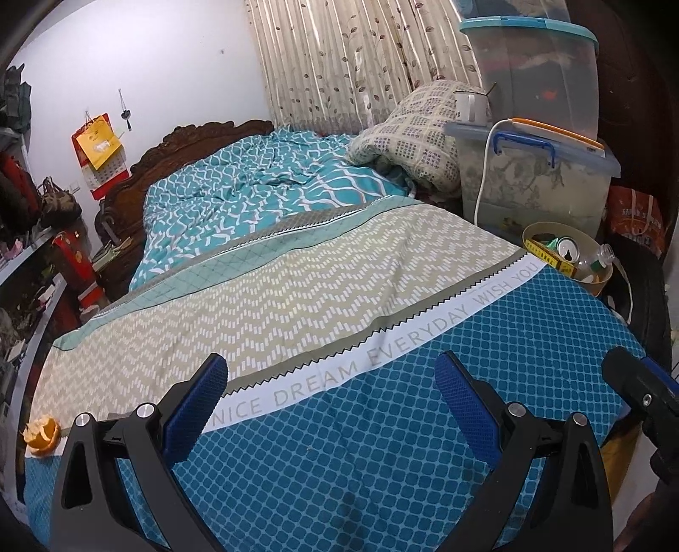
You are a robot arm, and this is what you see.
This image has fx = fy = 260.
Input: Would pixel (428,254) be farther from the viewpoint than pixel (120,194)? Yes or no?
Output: no
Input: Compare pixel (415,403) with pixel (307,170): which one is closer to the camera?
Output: pixel (415,403)
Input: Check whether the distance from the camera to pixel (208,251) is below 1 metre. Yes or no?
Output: yes
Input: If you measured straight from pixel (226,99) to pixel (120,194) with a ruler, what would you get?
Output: ~1.217 metres
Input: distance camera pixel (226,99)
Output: ~1.741 metres
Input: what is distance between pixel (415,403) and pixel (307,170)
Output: ~1.090 metres
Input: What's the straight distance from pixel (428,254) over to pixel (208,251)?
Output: ~0.499 metres
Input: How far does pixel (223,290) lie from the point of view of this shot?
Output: ~0.463 metres
